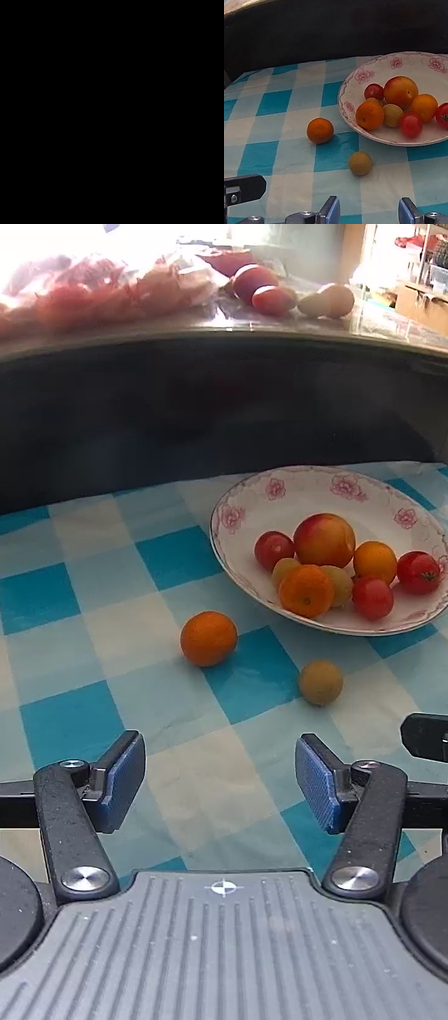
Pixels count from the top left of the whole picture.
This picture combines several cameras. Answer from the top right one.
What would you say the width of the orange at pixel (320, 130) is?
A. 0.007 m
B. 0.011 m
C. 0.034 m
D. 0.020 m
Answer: C. 0.034 m
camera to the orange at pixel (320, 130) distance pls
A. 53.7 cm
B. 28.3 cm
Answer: B. 28.3 cm
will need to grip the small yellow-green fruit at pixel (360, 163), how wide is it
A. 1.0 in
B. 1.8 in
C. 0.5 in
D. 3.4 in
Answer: A. 1.0 in
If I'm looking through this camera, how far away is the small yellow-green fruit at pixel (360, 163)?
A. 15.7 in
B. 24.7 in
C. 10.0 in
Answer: C. 10.0 in
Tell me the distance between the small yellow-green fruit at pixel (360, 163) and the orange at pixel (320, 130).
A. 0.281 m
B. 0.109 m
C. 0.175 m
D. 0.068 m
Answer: D. 0.068 m
